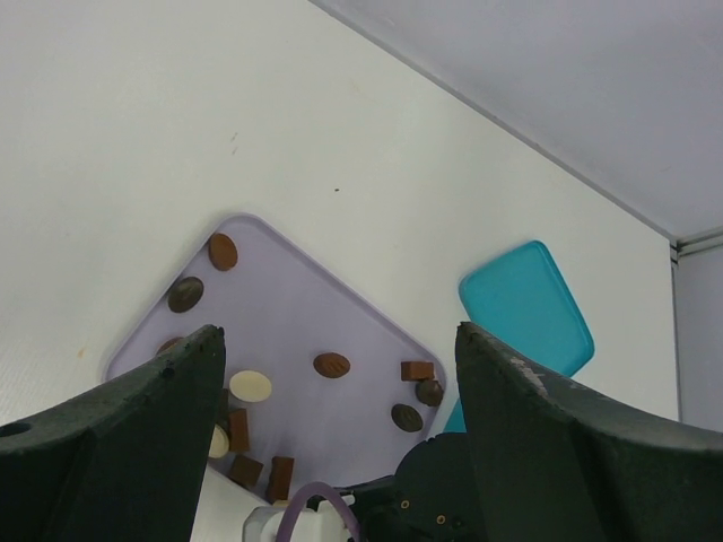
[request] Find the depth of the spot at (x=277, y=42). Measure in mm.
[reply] 578 mm.
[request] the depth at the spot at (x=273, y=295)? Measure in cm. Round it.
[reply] 48 cm, roughly.
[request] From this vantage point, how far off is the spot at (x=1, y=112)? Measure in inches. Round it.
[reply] It's about 16 in away.
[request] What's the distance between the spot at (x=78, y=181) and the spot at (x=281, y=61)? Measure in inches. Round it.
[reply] Best guess: 11 in.
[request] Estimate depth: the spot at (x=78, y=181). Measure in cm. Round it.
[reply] Maybe 42 cm.
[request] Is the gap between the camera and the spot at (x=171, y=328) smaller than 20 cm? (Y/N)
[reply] N
